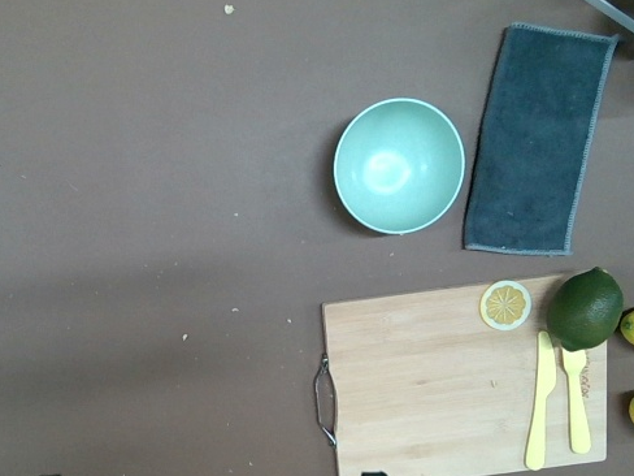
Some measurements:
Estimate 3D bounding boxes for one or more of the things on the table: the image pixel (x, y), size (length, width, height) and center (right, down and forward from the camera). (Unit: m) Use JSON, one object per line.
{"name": "mint green bowl", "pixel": [399, 164], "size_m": [0.131, 0.130, 0.042], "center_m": [0.081, -0.074, 0.565]}

